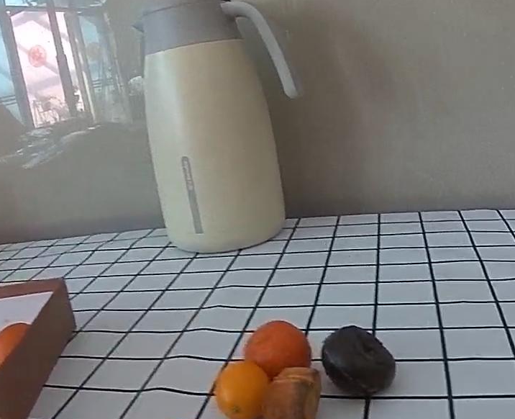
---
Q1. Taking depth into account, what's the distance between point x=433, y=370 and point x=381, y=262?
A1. 0.185 m

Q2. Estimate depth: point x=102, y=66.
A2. 0.681 m

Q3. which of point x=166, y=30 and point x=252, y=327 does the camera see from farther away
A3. Point x=166, y=30

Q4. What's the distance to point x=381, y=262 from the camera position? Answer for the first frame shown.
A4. 0.478 m

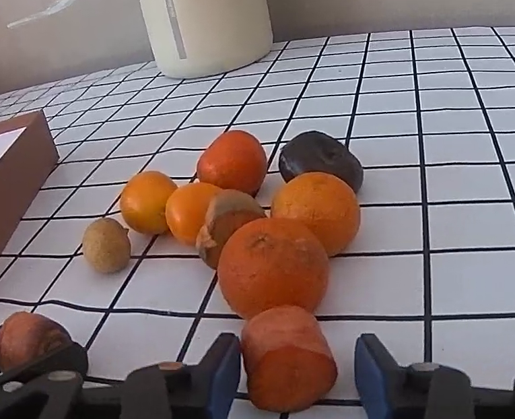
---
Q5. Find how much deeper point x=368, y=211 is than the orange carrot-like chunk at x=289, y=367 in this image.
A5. 0.099 m

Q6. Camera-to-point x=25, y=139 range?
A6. 0.347 m

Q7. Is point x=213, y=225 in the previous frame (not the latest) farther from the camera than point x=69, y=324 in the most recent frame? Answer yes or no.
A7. Yes

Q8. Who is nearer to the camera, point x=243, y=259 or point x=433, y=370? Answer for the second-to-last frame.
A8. Point x=433, y=370

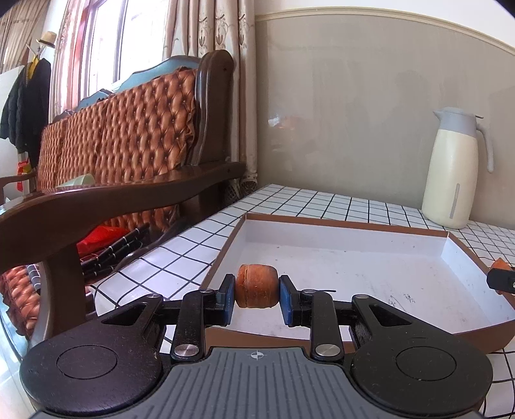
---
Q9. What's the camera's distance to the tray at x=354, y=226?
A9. 0.322 m

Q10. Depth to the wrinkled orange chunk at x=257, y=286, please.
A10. 0.137 m

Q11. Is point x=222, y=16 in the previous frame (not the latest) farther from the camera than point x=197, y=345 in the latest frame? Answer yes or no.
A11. Yes

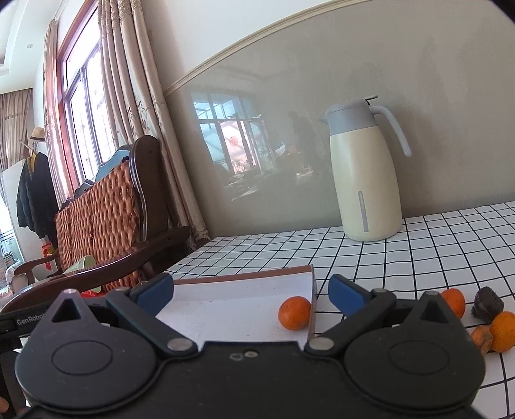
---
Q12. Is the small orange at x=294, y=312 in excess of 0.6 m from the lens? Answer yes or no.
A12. No

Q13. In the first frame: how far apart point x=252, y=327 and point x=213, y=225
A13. 0.175 m

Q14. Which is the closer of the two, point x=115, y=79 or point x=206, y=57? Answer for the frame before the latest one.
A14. Point x=206, y=57

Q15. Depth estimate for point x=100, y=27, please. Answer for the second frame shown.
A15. 0.655 m

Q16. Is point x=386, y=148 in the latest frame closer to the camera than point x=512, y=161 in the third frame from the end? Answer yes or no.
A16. No

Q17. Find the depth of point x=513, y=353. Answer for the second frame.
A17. 0.155 m

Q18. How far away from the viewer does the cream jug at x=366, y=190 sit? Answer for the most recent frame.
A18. 0.403 m

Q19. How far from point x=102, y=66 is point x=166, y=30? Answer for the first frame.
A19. 0.199 m

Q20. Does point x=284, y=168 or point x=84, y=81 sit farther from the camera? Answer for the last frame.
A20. Point x=84, y=81

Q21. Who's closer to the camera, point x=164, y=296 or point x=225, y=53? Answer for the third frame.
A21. Point x=164, y=296

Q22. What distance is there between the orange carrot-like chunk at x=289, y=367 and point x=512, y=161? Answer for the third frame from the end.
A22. 0.190 m

